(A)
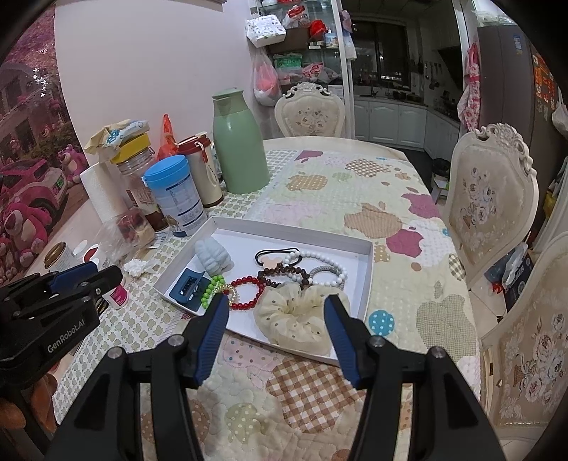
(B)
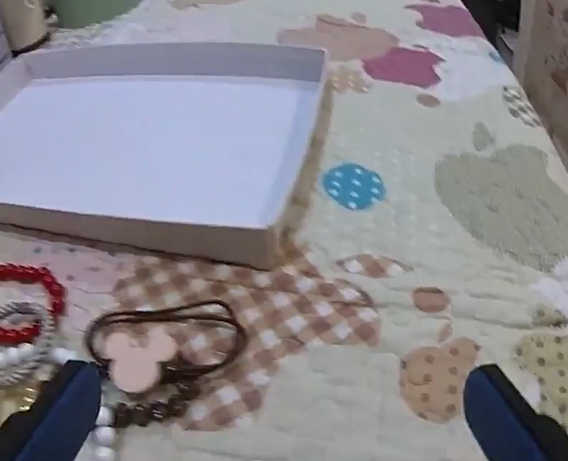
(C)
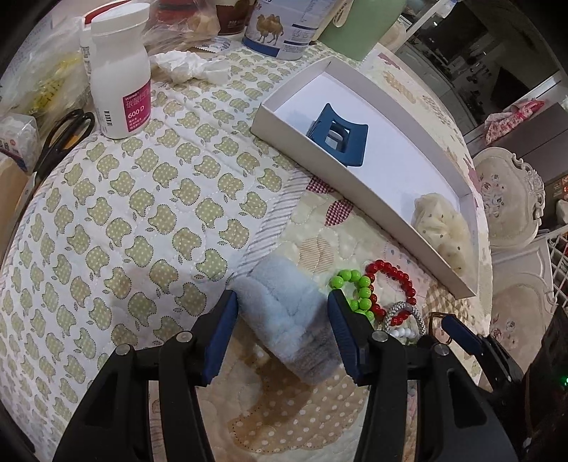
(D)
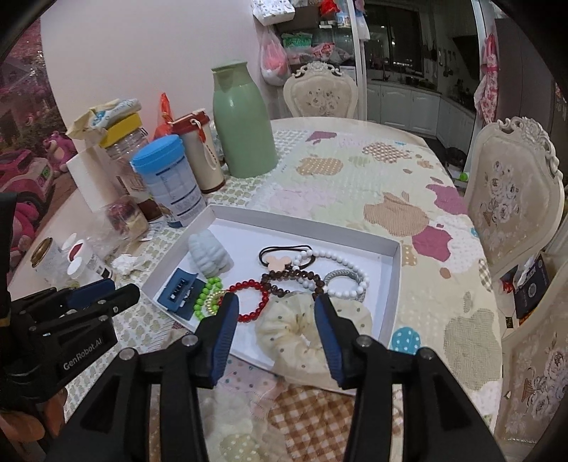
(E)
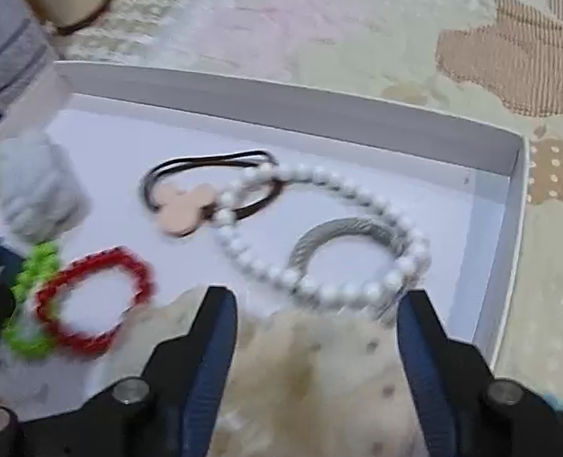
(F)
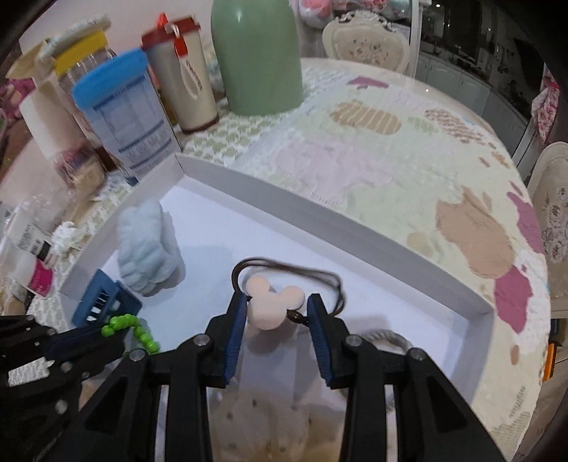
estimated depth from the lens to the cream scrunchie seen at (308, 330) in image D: 8.5 inches
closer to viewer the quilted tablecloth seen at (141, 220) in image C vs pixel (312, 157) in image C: The quilted tablecloth seen at (141, 220) in image C
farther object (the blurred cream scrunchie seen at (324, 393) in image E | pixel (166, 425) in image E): The blurred cream scrunchie seen at (324, 393) in image E
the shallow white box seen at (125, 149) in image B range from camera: 12.7 inches
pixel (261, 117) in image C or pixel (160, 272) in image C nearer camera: Pixel (160, 272) in image C
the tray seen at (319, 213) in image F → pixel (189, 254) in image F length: 4.5 inches
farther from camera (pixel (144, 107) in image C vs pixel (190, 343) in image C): Pixel (144, 107) in image C
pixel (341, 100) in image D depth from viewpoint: 44.7 inches
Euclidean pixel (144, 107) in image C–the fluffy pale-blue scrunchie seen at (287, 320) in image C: 7.3 inches
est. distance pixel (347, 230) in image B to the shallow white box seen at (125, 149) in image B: 7.1 inches
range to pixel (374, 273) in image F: 6.0 inches
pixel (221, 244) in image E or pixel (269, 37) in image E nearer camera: Pixel (221, 244) in image E
